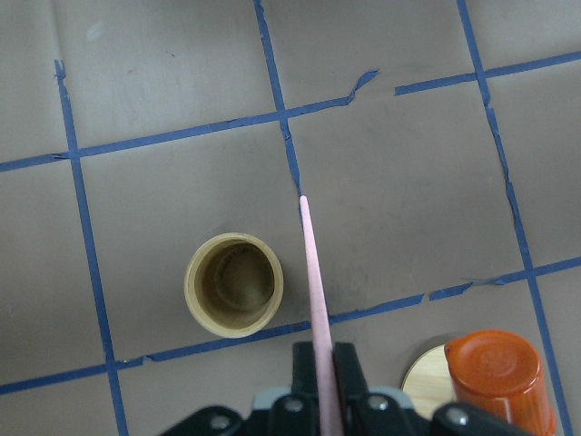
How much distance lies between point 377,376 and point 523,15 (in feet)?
1.51

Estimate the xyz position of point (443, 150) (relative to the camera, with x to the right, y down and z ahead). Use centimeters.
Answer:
(17.2, -7.6, 48.9)

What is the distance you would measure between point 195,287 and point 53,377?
22.7 centimetres

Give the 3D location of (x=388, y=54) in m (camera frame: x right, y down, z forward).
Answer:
(0.109, -0.190, 0.497)

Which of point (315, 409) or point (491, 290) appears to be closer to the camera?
point (315, 409)

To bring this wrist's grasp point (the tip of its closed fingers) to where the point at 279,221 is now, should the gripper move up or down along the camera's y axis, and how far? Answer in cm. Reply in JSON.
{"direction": "up", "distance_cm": 5.3}

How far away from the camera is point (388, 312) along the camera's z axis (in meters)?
0.47

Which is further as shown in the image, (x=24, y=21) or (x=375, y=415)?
(x=24, y=21)

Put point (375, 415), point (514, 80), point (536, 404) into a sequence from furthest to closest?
point (514, 80)
point (536, 404)
point (375, 415)

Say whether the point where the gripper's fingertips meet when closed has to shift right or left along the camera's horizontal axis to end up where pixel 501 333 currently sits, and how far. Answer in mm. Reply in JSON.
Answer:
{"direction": "right", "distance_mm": 154}

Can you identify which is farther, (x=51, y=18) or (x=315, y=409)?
(x=51, y=18)

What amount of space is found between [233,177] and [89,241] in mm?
176

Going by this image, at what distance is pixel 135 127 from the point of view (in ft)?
1.58

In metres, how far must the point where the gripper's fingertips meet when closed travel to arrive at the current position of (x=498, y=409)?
0.21

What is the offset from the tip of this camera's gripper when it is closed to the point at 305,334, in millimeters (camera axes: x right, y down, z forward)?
(0, 73, 308)

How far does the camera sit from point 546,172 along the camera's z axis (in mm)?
490

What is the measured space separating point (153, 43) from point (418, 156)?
13.25 inches

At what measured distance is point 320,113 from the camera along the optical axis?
1.603 ft

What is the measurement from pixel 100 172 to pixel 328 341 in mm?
404

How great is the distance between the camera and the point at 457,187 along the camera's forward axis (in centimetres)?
48.6

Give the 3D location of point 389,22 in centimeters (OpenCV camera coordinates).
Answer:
(11.2, -23.0, 50.0)

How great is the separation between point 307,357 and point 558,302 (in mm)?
449

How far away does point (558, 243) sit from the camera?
1.586 feet

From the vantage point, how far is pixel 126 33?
490mm

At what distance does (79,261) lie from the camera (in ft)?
1.53

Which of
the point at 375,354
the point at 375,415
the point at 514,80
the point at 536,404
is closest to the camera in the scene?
the point at 375,415

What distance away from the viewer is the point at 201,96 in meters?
0.49
